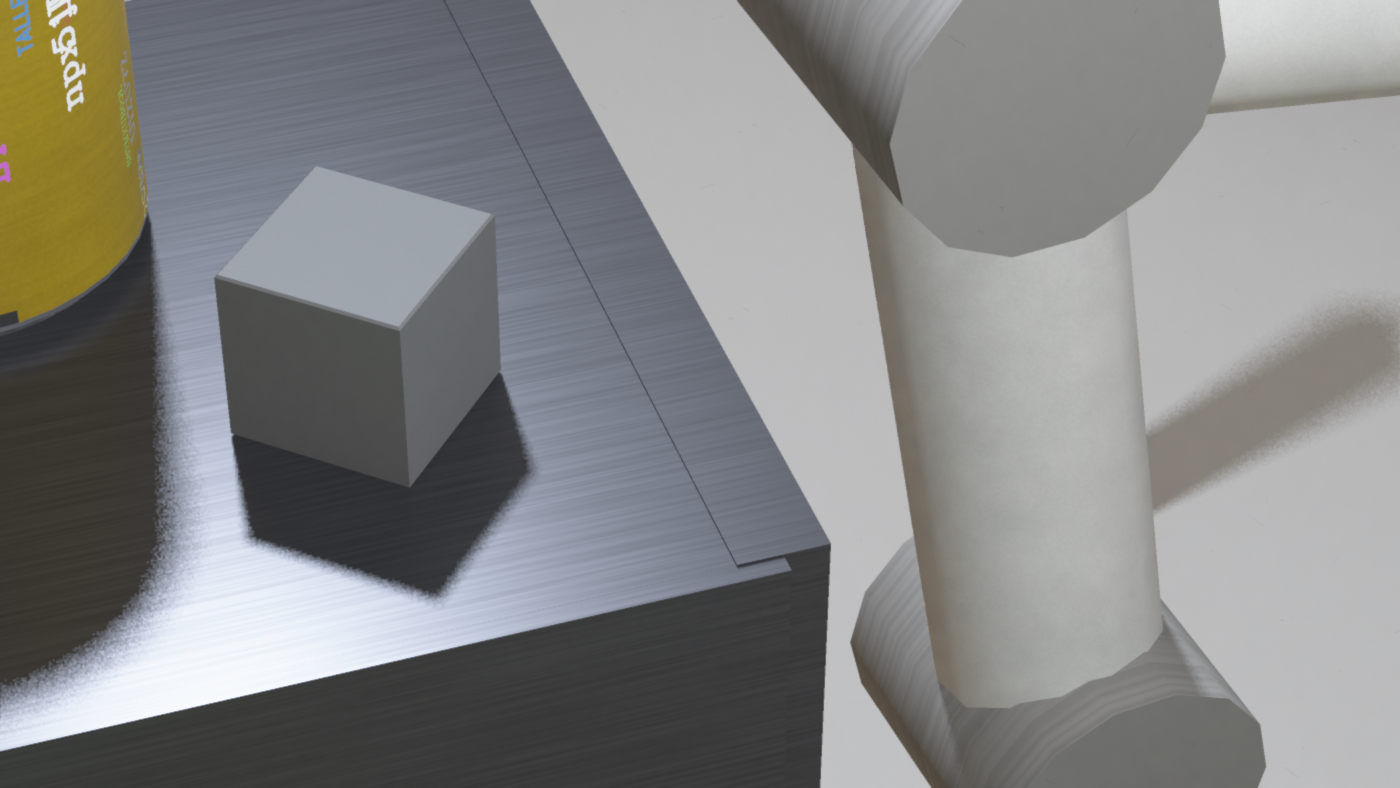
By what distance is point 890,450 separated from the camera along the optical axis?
2.30 meters

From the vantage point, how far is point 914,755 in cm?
96.8

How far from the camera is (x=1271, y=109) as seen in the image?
2627mm

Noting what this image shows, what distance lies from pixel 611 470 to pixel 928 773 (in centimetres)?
42.3

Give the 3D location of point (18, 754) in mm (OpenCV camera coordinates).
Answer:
(-104, 55, 506)

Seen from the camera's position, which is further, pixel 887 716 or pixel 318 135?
pixel 887 716

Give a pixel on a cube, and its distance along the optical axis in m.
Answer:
(360,324), 0.533 m

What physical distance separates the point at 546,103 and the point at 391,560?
0.430 ft

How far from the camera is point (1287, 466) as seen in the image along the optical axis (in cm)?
229.3

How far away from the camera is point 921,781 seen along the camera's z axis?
2.06 metres

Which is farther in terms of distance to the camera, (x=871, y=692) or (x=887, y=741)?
(x=887, y=741)

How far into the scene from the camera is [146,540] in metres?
0.54

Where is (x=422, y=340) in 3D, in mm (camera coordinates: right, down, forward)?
(-45, -9, 540)

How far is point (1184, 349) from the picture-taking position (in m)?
2.39

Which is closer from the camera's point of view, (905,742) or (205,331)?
(205,331)

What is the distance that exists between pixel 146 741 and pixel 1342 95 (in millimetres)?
406

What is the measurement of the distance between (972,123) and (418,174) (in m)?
0.17

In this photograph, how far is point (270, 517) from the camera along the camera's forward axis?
0.55 metres
